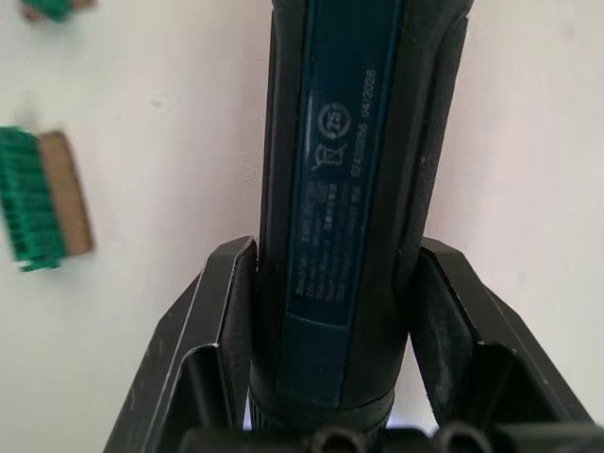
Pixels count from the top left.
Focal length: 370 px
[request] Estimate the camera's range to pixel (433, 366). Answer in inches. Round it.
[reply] Approx. 3 in.
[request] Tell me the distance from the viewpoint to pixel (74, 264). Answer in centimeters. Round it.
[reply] Approx. 13 cm.
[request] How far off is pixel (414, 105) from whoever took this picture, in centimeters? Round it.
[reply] Approx. 6 cm.
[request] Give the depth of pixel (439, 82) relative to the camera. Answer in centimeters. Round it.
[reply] Approx. 6 cm.
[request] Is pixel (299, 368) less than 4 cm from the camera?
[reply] No.
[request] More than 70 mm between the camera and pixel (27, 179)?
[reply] Yes.
